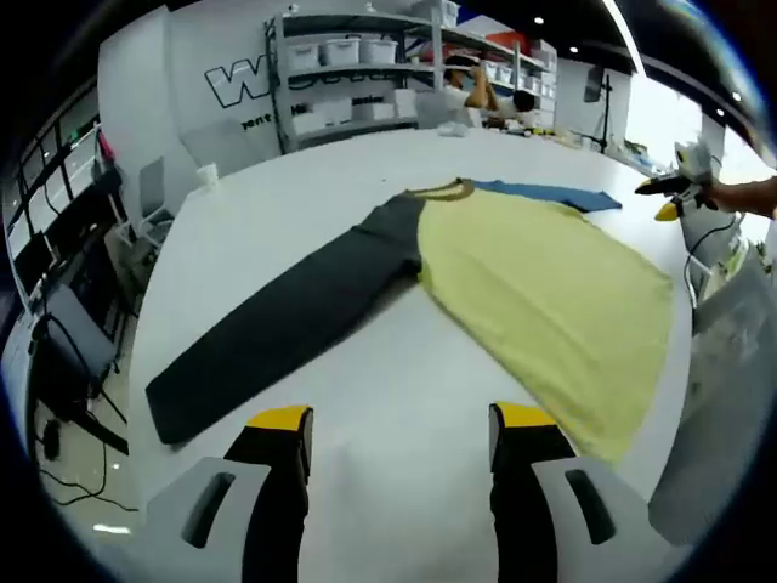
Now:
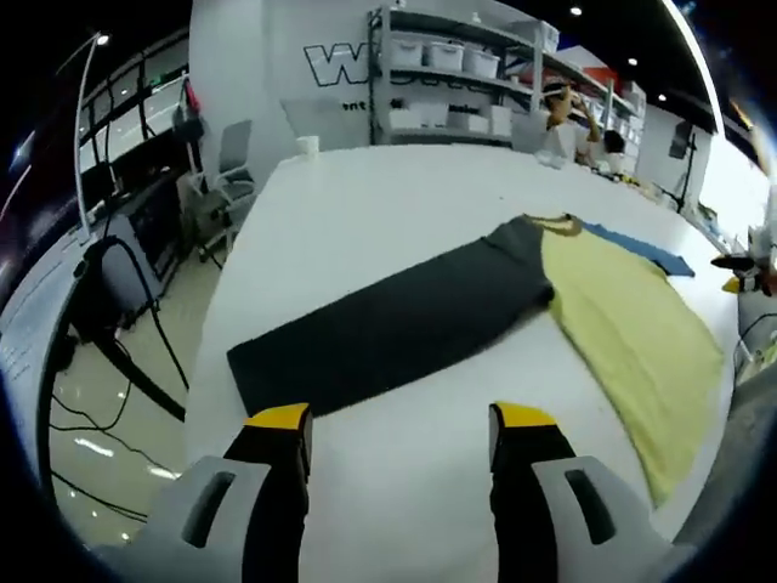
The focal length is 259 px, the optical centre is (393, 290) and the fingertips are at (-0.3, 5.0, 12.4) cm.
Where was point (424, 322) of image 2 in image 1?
[288, 324]
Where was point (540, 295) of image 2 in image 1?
[400, 270]
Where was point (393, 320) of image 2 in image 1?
[263, 327]
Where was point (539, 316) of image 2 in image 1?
[411, 290]
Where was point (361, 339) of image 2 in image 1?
[239, 352]
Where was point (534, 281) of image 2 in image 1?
[401, 256]
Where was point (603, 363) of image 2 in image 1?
[488, 327]
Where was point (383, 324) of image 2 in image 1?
[255, 334]
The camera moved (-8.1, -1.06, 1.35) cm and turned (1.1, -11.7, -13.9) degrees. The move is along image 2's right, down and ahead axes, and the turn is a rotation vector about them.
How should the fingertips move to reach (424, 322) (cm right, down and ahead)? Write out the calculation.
In image 1: (288, 324)
Lens distortion: too large to triangulate
Depth by eye: about 21.8 cm
Right of the camera = (x - centre x) * depth / focal length = (424 - 393) * 21.8 / 259 = 2.6 cm
Down from the camera = (y - centre y) * depth / focal length = (322 - 290) * 21.8 / 259 = 2.7 cm
Offset = (right, down, depth) - fingertips = (2.6, 2.7, 21.8) - (-0.3, 5.0, 12.4) = (2.9, -2.3, 9.4) cm
If I closed now, would that point be between the fingertips? no
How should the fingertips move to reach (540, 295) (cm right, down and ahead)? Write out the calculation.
In image 1: (400, 270)
Lens distortion: too large to triangulate
Depth by eye: about 22.8 cm
Right of the camera: about 14.7 cm
Down from the camera: about 0.5 cm
Offset = (right, down, depth) - fingertips = (14.7, 0.5, 22.8) - (-0.3, 5.0, 12.4) = (15.0, -4.5, 10.4) cm
If I closed now, would that point be between the fingertips? no
